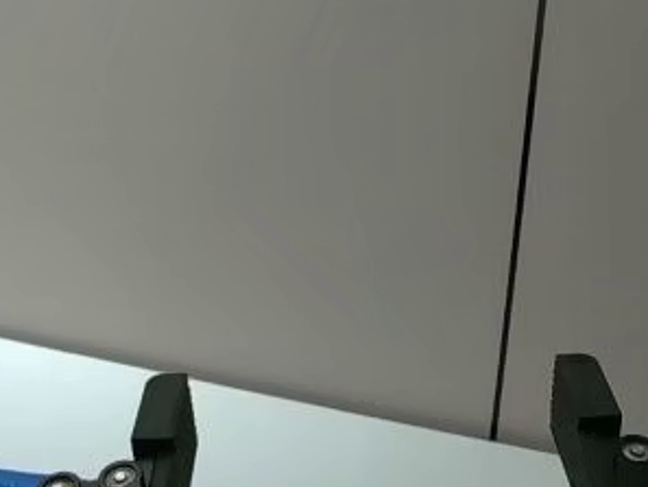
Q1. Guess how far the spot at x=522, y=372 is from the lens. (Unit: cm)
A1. 56.3 centimetres or so.

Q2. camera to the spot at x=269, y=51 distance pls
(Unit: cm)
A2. The depth is 51.8 centimetres.

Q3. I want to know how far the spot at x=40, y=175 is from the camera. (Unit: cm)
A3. Close to 61.2 centimetres.

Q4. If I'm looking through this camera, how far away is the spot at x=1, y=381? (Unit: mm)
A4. Estimated at 635 millimetres.

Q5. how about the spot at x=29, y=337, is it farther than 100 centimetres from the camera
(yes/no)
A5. No.

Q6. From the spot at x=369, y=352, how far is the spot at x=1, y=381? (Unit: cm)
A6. 26.9 centimetres or so.

